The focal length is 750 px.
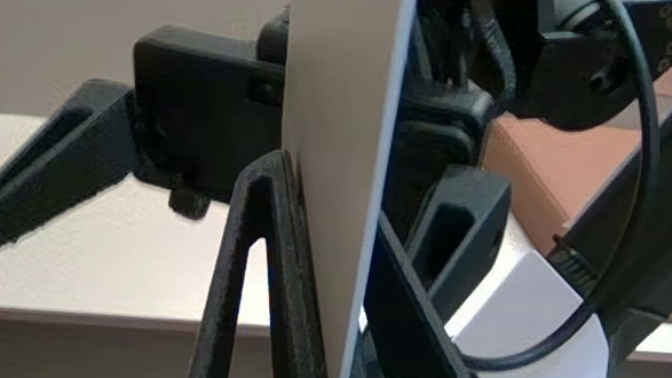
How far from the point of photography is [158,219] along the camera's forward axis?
915 millimetres

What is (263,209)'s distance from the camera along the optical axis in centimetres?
13.5

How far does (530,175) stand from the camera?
106.1 centimetres

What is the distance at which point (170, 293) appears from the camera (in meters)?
0.824

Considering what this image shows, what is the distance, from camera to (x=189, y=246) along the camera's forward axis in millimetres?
892

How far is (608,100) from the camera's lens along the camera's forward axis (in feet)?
1.078

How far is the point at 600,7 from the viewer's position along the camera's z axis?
12.09 inches

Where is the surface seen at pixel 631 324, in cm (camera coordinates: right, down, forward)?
(16.9, 8.0, 45.9)

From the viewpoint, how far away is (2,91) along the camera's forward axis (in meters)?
1.011

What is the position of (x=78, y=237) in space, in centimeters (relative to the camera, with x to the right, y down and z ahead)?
(-31.0, 5.8, 85.5)

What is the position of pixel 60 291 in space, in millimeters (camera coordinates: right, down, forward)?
(-304, 113, 779)

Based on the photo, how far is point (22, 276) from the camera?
78.2cm
